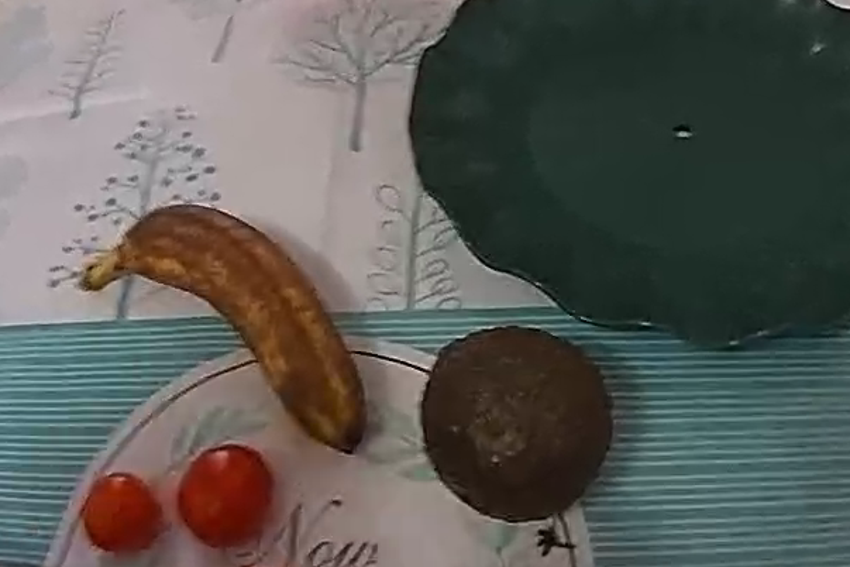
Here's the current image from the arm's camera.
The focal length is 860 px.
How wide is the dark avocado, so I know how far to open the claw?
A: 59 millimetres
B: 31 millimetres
A

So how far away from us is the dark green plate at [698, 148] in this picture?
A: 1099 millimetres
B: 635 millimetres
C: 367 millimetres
C

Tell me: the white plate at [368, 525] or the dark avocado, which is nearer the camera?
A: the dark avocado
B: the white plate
A

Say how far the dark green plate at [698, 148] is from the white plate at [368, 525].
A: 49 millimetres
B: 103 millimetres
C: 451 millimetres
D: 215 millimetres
D

